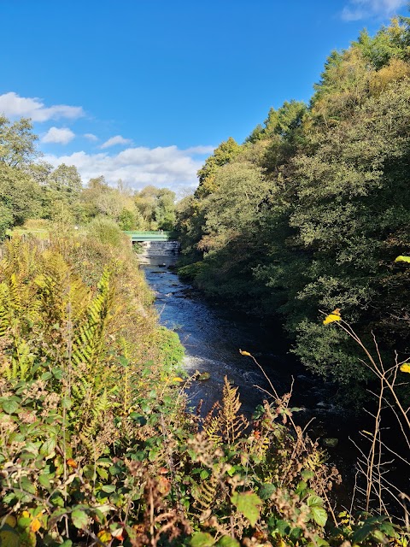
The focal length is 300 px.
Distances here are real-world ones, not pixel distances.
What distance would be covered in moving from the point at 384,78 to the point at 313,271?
44.9ft

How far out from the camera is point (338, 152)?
40.6 feet

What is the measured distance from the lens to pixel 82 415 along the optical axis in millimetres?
2406

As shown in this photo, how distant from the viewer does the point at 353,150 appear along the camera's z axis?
35.3ft

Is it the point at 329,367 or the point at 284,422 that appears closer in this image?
the point at 284,422

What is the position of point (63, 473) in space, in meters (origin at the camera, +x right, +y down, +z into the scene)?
(-0.88, 1.24, 1.89)

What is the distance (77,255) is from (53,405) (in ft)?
36.0

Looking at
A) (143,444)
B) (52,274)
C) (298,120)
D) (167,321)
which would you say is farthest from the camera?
(298,120)

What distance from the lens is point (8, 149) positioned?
2966cm

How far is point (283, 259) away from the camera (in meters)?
15.1

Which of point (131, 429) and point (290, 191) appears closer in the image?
point (131, 429)

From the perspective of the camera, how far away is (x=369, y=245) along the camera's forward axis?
913cm

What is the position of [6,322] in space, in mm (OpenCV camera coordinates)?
(-2170, 537, 3318)

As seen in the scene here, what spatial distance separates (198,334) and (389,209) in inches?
359

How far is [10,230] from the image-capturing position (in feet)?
68.8

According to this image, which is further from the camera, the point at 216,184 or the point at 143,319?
the point at 216,184

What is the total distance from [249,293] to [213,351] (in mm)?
7149

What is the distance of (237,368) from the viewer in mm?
10945

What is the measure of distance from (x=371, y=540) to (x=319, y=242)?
9.96m

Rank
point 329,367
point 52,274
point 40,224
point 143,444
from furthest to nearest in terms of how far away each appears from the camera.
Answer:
point 40,224 → point 329,367 → point 52,274 → point 143,444

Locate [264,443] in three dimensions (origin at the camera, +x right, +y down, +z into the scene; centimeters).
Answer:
(56, 161, 288)

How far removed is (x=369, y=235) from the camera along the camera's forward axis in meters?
9.71

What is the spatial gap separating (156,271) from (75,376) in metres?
31.1
